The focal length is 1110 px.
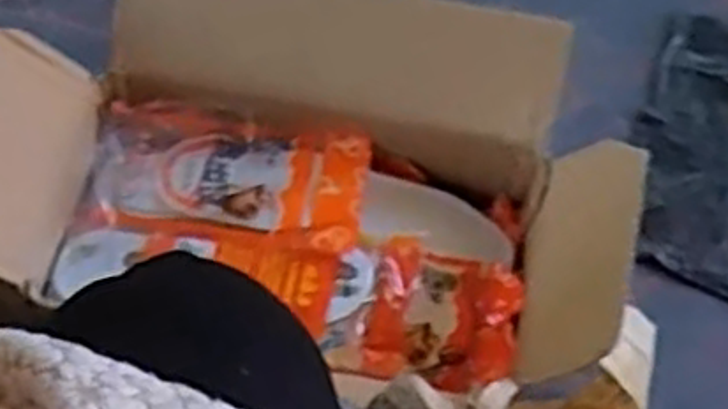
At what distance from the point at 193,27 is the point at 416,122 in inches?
5.80

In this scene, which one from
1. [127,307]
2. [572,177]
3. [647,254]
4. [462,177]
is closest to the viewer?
[127,307]

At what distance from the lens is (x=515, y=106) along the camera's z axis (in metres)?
0.67

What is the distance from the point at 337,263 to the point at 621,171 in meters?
0.18

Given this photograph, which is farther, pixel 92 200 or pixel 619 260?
pixel 92 200

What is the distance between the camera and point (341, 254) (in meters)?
0.68

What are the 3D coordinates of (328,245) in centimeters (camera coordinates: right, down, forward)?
(-2.1, 2.5, 67.8)

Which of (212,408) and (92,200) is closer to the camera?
(212,408)

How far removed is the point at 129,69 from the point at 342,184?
148 mm

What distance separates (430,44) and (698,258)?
302 mm

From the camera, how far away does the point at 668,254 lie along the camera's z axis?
2.733 feet

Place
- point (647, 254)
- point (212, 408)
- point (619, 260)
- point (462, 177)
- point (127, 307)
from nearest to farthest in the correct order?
point (212, 408) → point (127, 307) → point (619, 260) → point (462, 177) → point (647, 254)

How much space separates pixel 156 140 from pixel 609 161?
283mm

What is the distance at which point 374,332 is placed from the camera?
0.66 metres

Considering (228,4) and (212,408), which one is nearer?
(212,408)

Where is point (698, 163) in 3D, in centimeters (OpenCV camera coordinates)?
(26.5, -3.3, 87.4)

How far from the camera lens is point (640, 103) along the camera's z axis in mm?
903

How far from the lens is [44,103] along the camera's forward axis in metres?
0.68

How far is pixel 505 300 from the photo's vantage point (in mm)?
670

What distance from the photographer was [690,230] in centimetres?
84.8

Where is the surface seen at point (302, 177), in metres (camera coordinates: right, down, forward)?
(-0.038, -0.017, 0.691)

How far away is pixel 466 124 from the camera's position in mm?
676

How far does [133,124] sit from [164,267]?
0.32 metres
